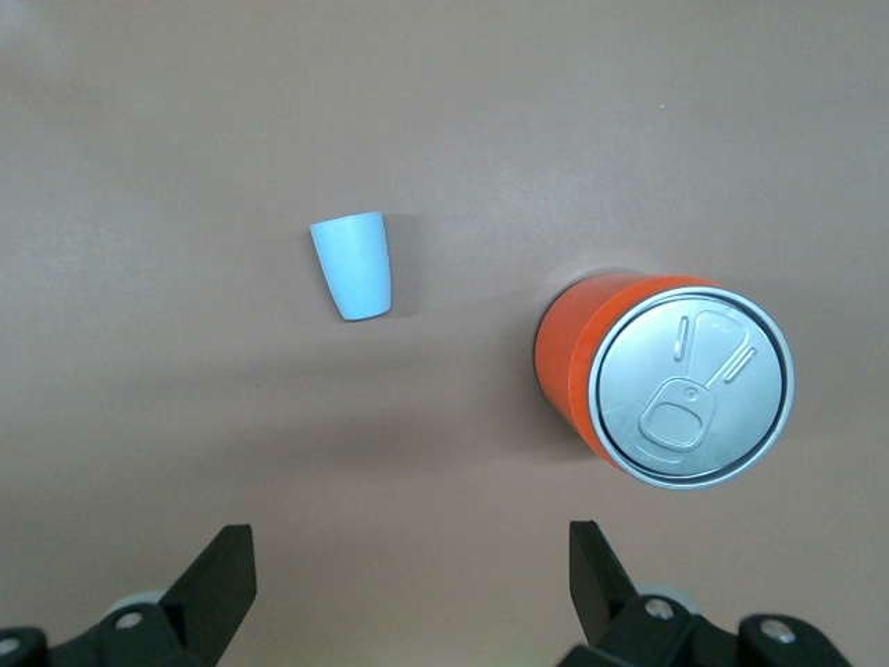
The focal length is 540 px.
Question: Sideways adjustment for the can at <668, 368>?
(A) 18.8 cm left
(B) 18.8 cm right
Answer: (B) 18.8 cm right

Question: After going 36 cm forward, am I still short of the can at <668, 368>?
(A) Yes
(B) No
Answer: (B) No

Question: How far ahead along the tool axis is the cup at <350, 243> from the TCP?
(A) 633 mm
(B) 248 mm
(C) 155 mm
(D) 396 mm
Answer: (D) 396 mm

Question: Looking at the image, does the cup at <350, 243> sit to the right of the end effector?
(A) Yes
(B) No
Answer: (B) No

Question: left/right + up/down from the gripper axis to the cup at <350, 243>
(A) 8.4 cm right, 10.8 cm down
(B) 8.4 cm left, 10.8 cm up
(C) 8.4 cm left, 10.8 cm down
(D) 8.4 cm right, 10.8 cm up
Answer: (B) 8.4 cm left, 10.8 cm up

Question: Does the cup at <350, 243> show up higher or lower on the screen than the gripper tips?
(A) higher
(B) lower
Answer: (A) higher

